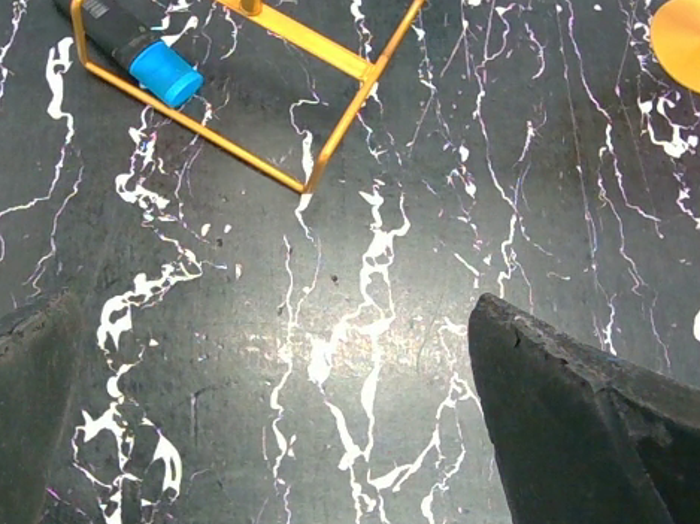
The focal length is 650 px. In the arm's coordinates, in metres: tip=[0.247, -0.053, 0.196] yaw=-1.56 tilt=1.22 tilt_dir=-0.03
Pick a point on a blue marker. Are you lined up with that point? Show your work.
Blue marker: at (117, 30)
Where the gripper would land if it went straight down: (243, 388)
Error right in the picture ≈ -0.075 m
Error up in the picture ≈ 0.192 m
Picture right, in the arm's axes = (cos(yaw), sin(yaw)) = (cos(-1.56), sin(-1.56)) = (0.011, -1.000)
Picture up, in the arm's axes = (-sin(yaw), cos(yaw)) = (1.000, 0.011)
Move = error right · picture right + error up · picture up = -0.075 · (0.011, -1.000) + 0.192 · (1.000, 0.011) = (0.191, 0.077) m
New position = tip + move = (0.247, -0.053) + (0.191, 0.077) = (0.438, 0.024) m
Length of the move = √(0.191² + 0.077²) = 0.206 m
Lined up (within 0.02 m)? 0.206 ≥ 0.02, so no
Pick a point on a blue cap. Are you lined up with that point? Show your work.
Blue cap: at (161, 70)
Where the gripper would land if it went straight down: (243, 388)
Error right in the picture ≈ -0.048 m
Error up in the picture ≈ 0.168 m
Picture right, in the arm's axes = (cos(yaw), sin(yaw)) = (cos(-1.56), sin(-1.56)) = (0.011, -1.000)
Picture up, in the arm's axes = (-sin(yaw), cos(yaw)) = (1.000, 0.011)
Move = error right · picture right + error up · picture up = -0.048 · (0.011, -1.000) + 0.168 · (1.000, 0.011) = (0.167, 0.050) m
New position = tip + move = (0.247, -0.053) + (0.167, 0.050) = (0.414, -0.003) m
Length of the move = √(0.167² + 0.050²) = 0.174 m
Lined up (within 0.02 m)? 0.174 ≥ 0.02, so no
